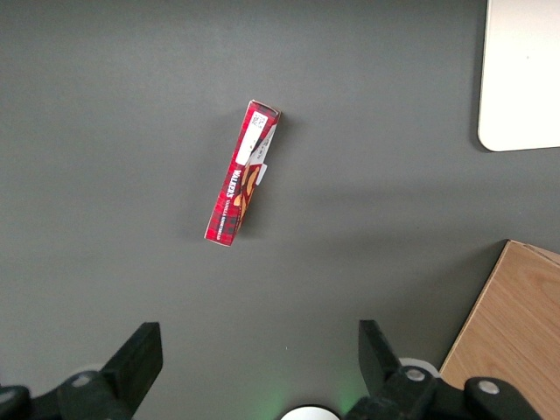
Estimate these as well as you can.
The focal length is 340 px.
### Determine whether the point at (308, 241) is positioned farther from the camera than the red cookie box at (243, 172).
Yep

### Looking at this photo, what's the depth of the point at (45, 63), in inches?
Maybe 21 in.

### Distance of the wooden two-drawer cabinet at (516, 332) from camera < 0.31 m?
Nope

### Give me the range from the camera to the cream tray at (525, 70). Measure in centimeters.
The camera is 51 cm from the cream tray at (525, 70).

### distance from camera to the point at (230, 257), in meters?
That's 0.62 m.

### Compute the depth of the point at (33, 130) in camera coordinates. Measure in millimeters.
Depth: 568 mm.

